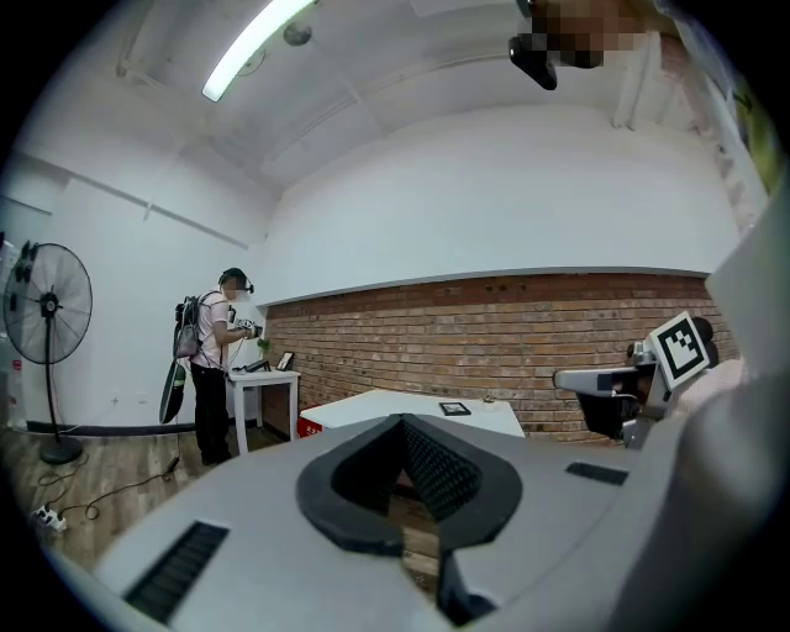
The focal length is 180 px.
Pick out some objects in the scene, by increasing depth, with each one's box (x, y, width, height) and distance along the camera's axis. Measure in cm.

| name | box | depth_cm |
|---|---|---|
| black picture frame | [439, 402, 33, 14] | 74.9 |
| red box | [296, 416, 27, 22] | 115.0 |

